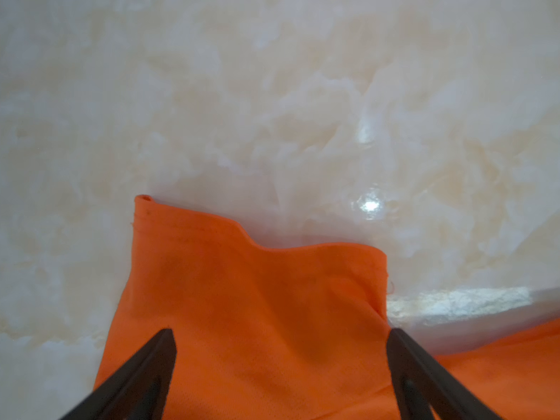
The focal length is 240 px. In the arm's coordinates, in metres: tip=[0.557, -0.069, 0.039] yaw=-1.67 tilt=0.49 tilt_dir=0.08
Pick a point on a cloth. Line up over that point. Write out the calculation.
Cloth: pixel (312, 375)
Spot straight below the gripper: (287, 320)
Offset right in the image ≈ 0.012 m
Offset up in the image ≈ -0.024 m
Image right, in the arm's axes = (cos(yaw), sin(yaw)) = (cos(-1.67), sin(-1.67)) = (-0.099, -0.995)
Image up, in the arm's axes = (-sin(yaw), cos(yaw)) = (0.995, -0.099)
Move = offset right × image right + offset up × image up = 0.012 × (-0.099, -0.995) + (-0.024) × (0.995, -0.099) = (-0.025, -0.010) m
Target = tip + move = (0.557, -0.069) + (-0.025, -0.010) = (0.532, -0.079) m
Distance to move = √((-0.025)² + (-0.010)²) = 0.027 m
Lined up before the move (within 0.02 m)? 0.027 ≥ 0.02, so no
